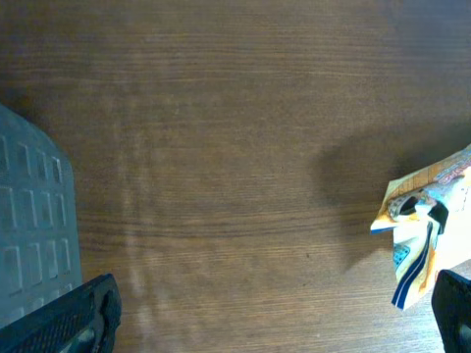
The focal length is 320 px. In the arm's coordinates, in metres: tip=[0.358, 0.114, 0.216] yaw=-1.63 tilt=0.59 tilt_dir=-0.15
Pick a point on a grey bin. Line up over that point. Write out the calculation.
Grey bin: at (21, 245)
Spot straight below the gripper: (262, 241)
Error right in the picture ≈ -0.166 m
Error up in the picture ≈ 0.002 m
Picture right, in the arm's axes = (cos(yaw), sin(yaw)) = (cos(-1.63), sin(-1.63)) = (-0.059, -0.998)
Picture up, in the arm's axes = (-sin(yaw), cos(yaw)) = (0.998, -0.059)
Move = error right * picture right + error up * picture up = -0.166 * (-0.059, -0.998) + 0.002 * (0.998, -0.059) = (0.012, 0.166) m
Goal = tip + move = (0.358, 0.114) + (0.012, 0.166) = (0.370, 0.280) m
Distance to move = sqrt(0.012^2 + 0.166^2) = 0.166 m
Lined up already (within 0.02 m)? 0.166 >= 0.02, so no
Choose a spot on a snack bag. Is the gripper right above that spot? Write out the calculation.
Snack bag: at (470, 209)
Spot straight below the gripper: (262, 241)
Error right in the picture ≈ 0.193 m
Error up in the picture ≈ 0.033 m
Picture right, in the arm's axes = (cos(yaw), sin(yaw)) = (cos(-1.63), sin(-1.63)) = (-0.059, -0.998)
Picture up, in the arm's axes = (-sin(yaw), cos(yaw)) = (0.998, -0.059)
Move = error right * picture right + error up * picture up = 0.193 * (-0.059, -0.998) + 0.033 * (0.998, -0.059) = (0.022, -0.195) m
Goal = tip + move = (0.358, 0.114) + (0.022, -0.195) = (0.380, -0.081) m
Distance to move = sqrt(0.022^2 + (-0.195)^2) = 0.196 m
Lined up (within 0.02 m)? 0.196 >= 0.02, so no
